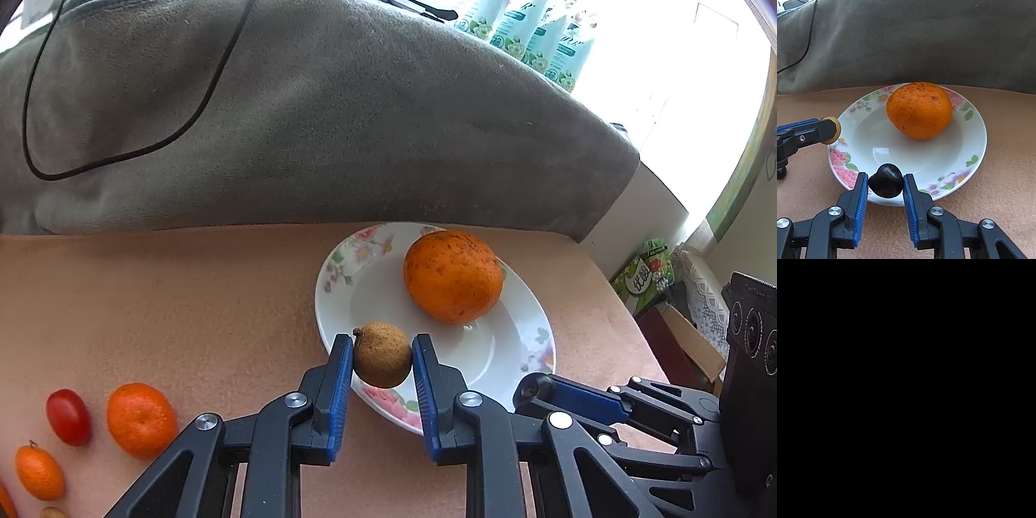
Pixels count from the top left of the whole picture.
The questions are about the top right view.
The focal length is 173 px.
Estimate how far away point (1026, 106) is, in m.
0.187
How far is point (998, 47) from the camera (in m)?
0.168
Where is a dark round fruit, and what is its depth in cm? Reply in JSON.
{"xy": [886, 184], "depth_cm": 11.2}
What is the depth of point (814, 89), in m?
0.321
